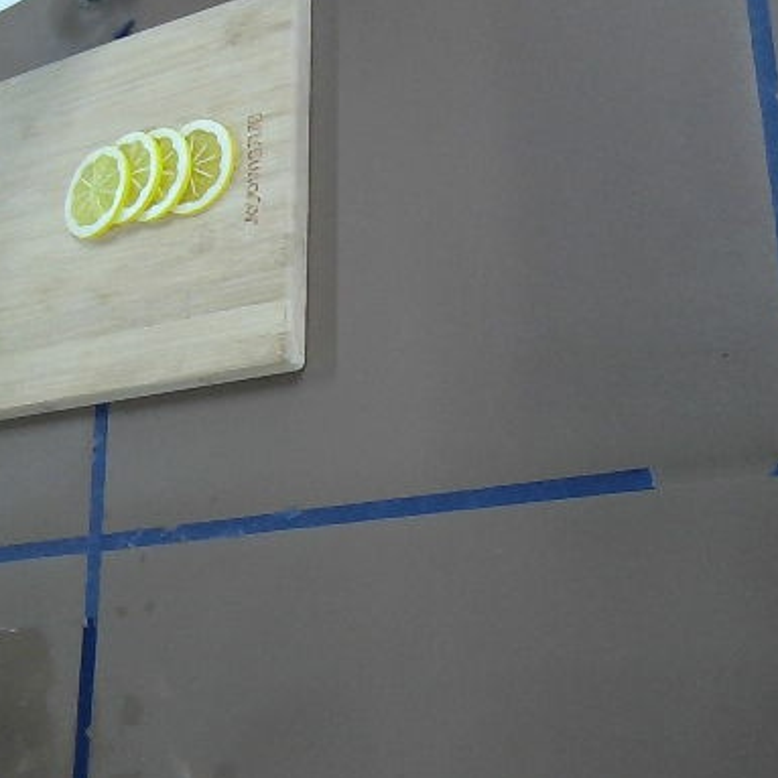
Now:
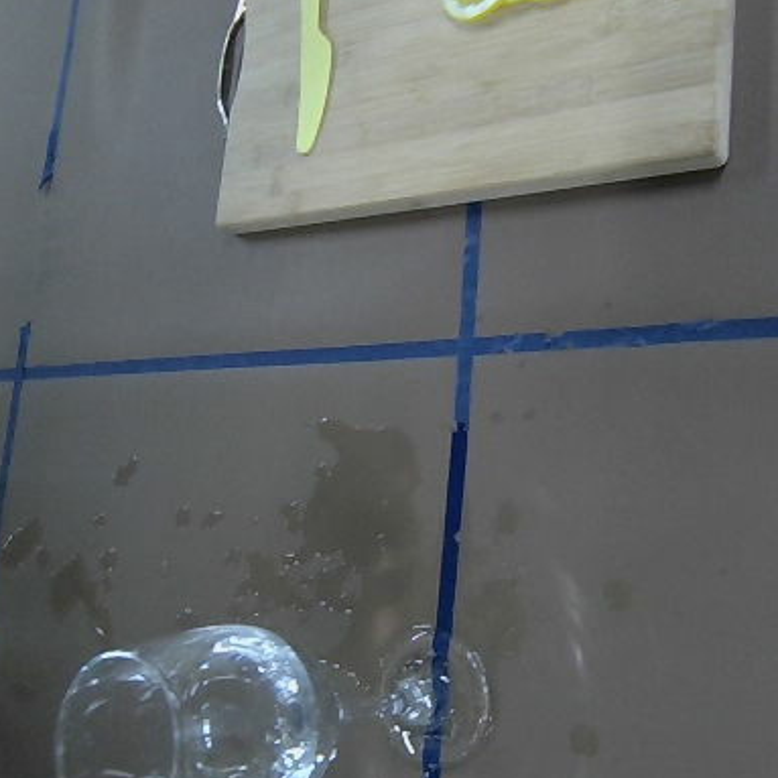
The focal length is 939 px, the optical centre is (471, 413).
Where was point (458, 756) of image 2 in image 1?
out of view
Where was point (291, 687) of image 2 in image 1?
out of view
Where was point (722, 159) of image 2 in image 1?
[298, 364]
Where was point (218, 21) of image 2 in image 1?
out of view
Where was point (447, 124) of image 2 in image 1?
[71, 334]
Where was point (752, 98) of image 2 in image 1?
[323, 309]
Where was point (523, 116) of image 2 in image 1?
[134, 327]
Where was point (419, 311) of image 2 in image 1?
[54, 510]
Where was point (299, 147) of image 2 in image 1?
out of view
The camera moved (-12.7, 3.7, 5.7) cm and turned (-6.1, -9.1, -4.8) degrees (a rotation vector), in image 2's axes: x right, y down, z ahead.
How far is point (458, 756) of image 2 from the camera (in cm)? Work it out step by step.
Same point in image 1: out of view, so can't triangulate
Depth by eye: about 47.0 cm
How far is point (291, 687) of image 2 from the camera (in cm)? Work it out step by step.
Same point in image 1: out of view, so can't triangulate
Depth by eye: about 35.5 cm
